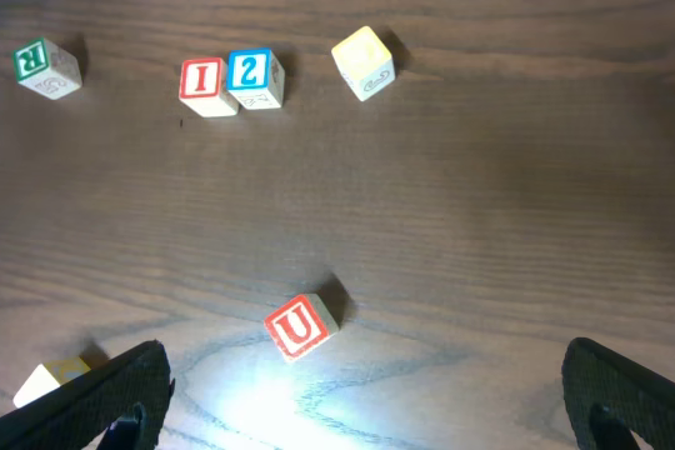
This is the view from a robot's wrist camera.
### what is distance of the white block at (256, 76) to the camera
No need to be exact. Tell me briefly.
11 inches, roughly.

